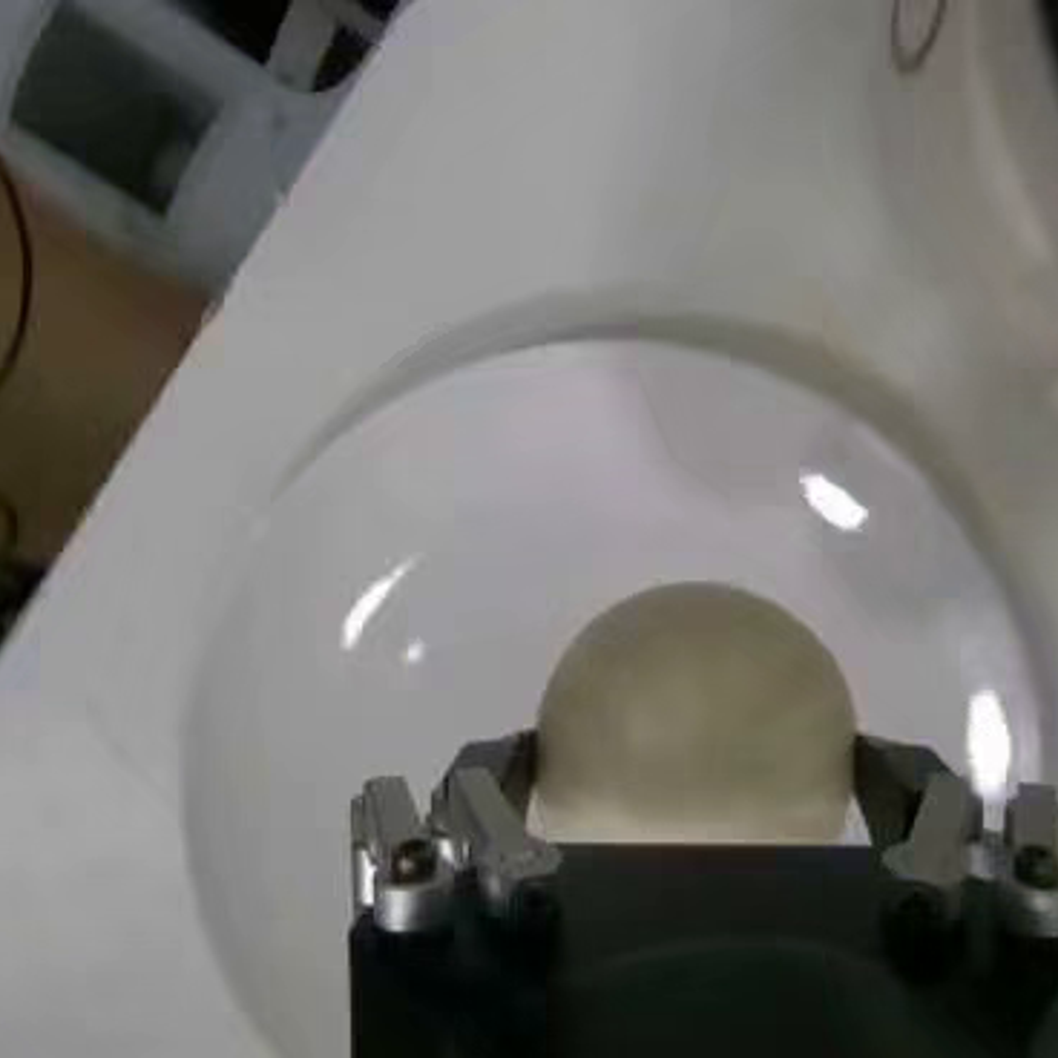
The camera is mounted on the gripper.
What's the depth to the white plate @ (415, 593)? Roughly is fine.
roughly 360mm
